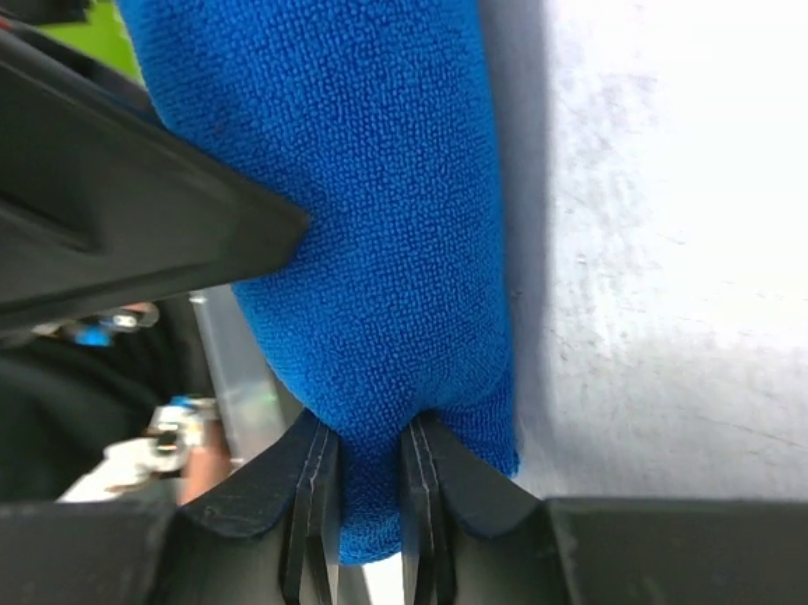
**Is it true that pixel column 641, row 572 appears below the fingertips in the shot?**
Yep

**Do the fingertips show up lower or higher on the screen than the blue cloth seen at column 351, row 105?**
Lower

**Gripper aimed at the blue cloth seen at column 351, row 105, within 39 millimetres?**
Nope

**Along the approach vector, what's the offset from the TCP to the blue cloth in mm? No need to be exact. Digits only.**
11

